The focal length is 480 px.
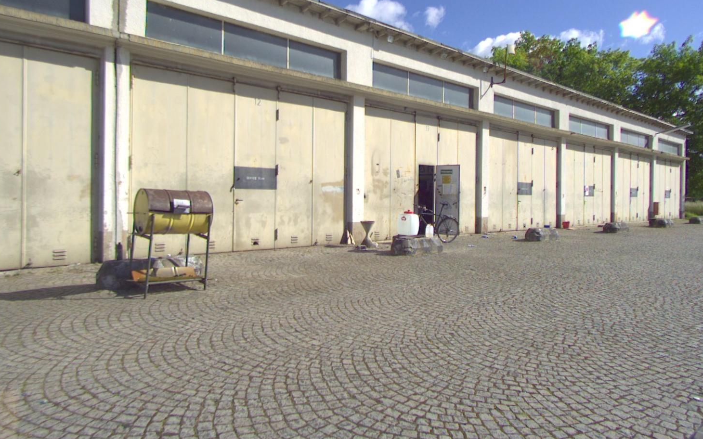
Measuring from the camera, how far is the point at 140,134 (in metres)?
8.72

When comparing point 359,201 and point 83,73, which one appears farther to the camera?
point 359,201

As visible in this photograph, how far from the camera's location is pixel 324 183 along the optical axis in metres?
11.8

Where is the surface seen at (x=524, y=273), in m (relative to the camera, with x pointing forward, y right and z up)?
(8.61, 3.01, -0.91)

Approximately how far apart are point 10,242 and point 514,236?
43.5 ft

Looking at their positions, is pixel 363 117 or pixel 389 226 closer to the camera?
pixel 363 117

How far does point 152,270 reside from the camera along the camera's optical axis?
6451mm

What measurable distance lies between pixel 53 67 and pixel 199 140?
282 cm

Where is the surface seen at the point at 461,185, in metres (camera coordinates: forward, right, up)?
(14.36, 3.23, 0.99)

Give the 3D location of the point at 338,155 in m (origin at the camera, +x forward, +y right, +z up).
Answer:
(12.08, -0.33, 1.56)

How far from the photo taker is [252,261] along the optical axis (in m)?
9.28

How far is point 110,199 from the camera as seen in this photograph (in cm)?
829

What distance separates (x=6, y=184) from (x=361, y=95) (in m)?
8.03

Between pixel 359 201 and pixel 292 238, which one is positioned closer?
pixel 292 238

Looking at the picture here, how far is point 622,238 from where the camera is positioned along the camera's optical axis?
1547 centimetres

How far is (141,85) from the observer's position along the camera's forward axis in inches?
341

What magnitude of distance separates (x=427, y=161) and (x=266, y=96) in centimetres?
592

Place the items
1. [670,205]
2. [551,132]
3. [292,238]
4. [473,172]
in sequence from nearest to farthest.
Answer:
[292,238] → [473,172] → [551,132] → [670,205]

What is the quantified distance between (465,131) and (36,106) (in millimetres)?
12178

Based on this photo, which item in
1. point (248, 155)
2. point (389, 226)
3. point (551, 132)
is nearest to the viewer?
point (248, 155)

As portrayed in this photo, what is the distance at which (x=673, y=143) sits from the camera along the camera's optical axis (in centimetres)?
3095

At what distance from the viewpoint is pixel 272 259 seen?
31.0 ft

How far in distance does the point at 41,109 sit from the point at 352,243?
724cm
